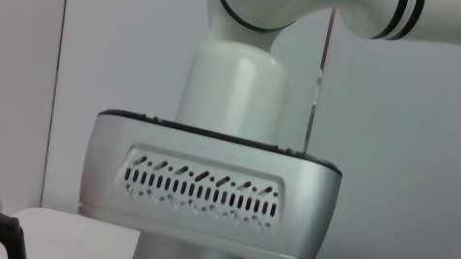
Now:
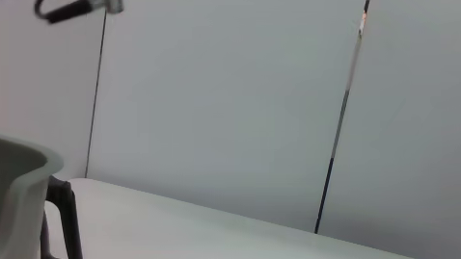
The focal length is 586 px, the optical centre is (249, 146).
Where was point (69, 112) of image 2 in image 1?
[21, 138]
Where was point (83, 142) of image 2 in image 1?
[37, 170]
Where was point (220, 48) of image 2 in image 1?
[180, 70]
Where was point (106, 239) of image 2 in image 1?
out of view
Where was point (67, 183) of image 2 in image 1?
[15, 219]
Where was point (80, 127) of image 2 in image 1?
[33, 154]
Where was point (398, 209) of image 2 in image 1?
[365, 232]
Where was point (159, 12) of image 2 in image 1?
[117, 33]
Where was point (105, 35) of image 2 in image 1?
[60, 57]
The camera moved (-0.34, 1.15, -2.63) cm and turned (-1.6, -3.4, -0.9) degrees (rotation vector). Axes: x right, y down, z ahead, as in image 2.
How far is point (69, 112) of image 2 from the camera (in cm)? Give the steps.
Match in image 1: (21, 138)
Lens distortion: small
With the camera's turn undone = (21, 138) rotated by (1.6, 3.4, 0.9) degrees = (60, 119)
Disparity in x = 60 − 69 = -9 px, too small to triangulate
Depth ≈ 88.4 cm
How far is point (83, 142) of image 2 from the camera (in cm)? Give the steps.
Match in image 1: (37, 170)
Lens distortion: small
With the camera's turn undone = (37, 170) rotated by (1.6, 3.4, 0.9) degrees = (75, 150)
Disparity in x = 75 − 83 = -8 px, too small to triangulate
Depth ≈ 94.5 cm
